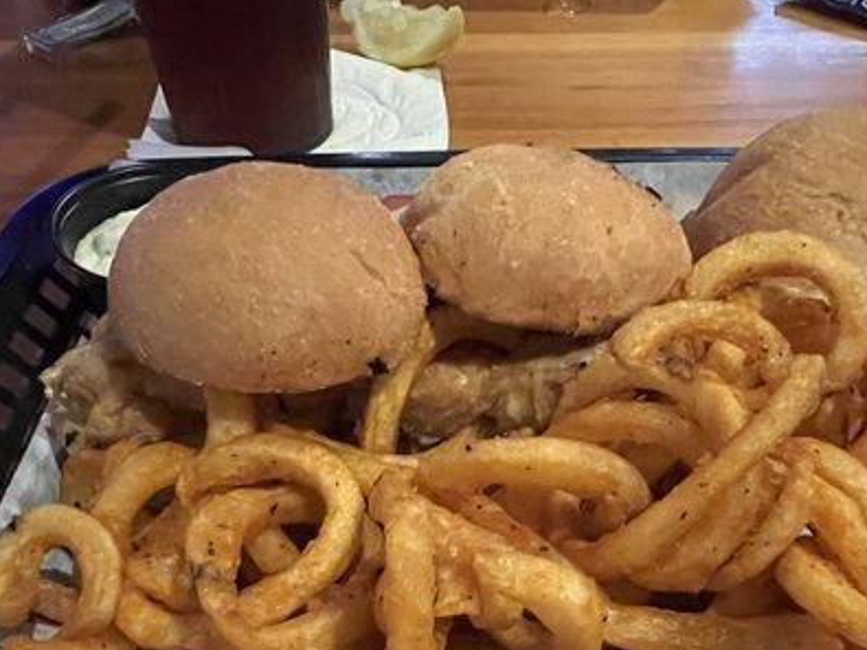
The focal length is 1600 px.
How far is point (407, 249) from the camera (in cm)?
44.2
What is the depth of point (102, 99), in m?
0.691
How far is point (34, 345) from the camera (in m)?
0.506
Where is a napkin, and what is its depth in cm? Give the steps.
Position in the image: (356, 113)
Opposite edges: (130, 141), (446, 102)
Apparent size = sqrt((446 - 130)^2 + (141 - 102)^2) = 318 px
Physical size ≈ 13.2 cm
Distance = focal length * physical size / apparent size = 1600 * 13.2 / 318 = 66.4 cm
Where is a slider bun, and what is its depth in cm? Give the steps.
Position in the image: (266, 282)
Opposite edges: (110, 277), (422, 286)
Apparent size = sqrt((422 - 110)^2 + (286 - 277)^2) = 312 px
Physical size ≈ 8.3 cm
Distance = focal length * physical size / apparent size = 1600 * 8.3 / 312 = 42.6 cm
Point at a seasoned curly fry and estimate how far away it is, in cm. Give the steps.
Position in the image: (705, 479)
Opposite edges: (598, 576), (824, 372)
Apparent size = sqrt((824 - 598)^2 + (576 - 372)^2) = 304 px
Physical size ≈ 7.5 cm
Distance = focal length * physical size / apparent size = 1600 * 7.5 / 304 = 39.5 cm
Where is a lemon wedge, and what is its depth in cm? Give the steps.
Position in the image: (407, 34)
Opposite edges: (354, 34), (462, 31)
Apparent size = sqrt((462 - 354)^2 + (34 - 31)^2) = 108 px
Physical size ≈ 4.7 cm
Distance = focal length * physical size / apparent size = 1600 * 4.7 / 108 = 69.6 cm
